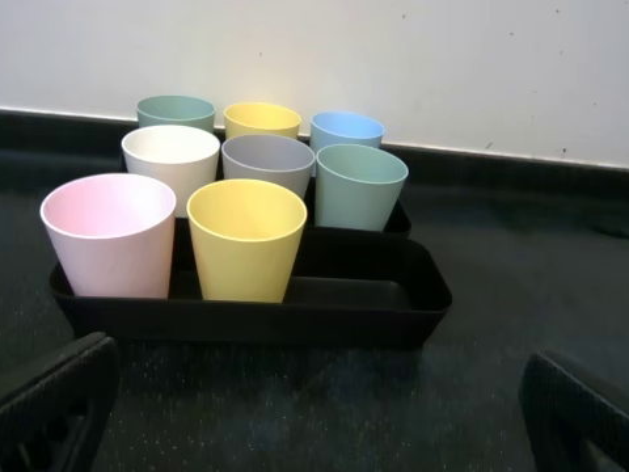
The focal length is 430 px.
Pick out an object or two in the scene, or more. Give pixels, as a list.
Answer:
- black tray [412, 308]
- pink cup [112, 236]
- yellow cup [248, 239]

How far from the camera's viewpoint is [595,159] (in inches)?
23.16

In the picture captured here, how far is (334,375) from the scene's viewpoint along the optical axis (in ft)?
0.949

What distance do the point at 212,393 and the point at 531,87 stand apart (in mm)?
505

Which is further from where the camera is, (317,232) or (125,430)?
(317,232)

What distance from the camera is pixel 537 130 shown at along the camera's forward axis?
0.557 meters

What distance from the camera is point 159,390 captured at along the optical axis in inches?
10.14

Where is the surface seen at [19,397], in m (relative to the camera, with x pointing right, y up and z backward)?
(-0.047, -0.026, -0.066)

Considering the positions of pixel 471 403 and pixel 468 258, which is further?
pixel 468 258

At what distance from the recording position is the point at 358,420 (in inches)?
10.37

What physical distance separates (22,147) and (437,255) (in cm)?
49.7

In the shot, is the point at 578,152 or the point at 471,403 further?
the point at 578,152

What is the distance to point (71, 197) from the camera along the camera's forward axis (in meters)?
0.265

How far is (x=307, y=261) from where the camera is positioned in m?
0.361

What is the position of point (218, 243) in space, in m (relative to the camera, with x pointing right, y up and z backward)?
(-0.058, -0.004, -0.251)

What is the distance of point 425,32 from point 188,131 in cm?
29.8

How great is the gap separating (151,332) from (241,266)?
0.270 feet

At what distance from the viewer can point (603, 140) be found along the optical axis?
1.880 ft
